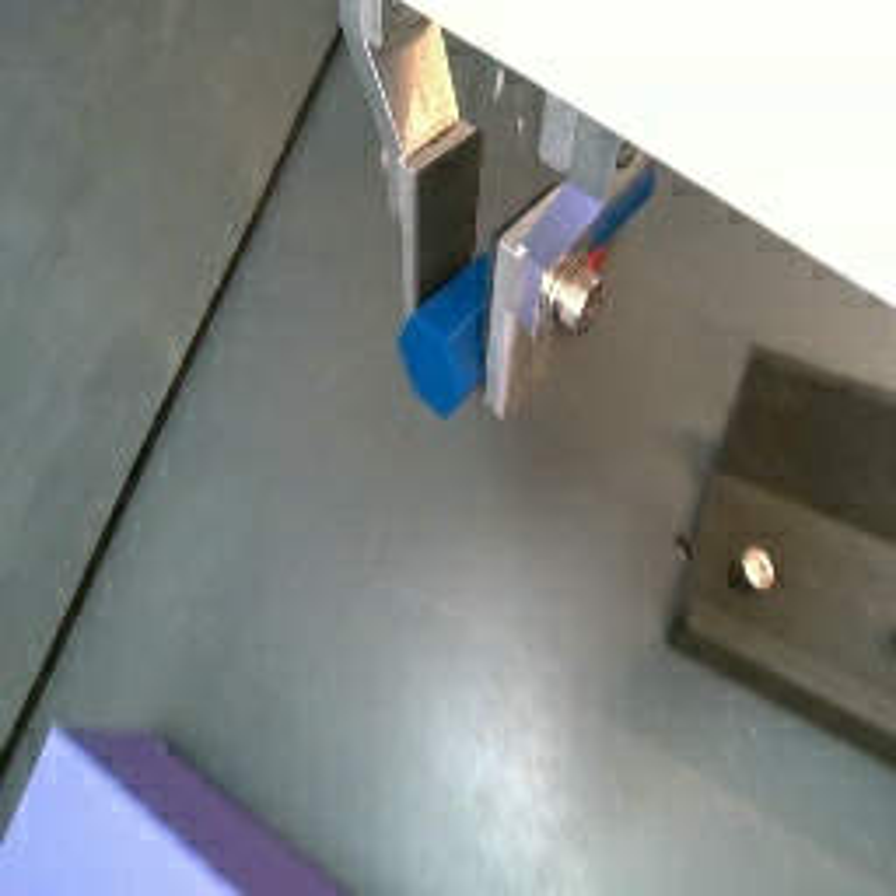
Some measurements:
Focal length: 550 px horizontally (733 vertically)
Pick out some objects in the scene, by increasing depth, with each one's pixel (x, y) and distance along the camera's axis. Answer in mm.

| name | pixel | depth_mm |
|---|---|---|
| purple block | [99, 810] | 198 |
| black metal block | [789, 586] | 206 |

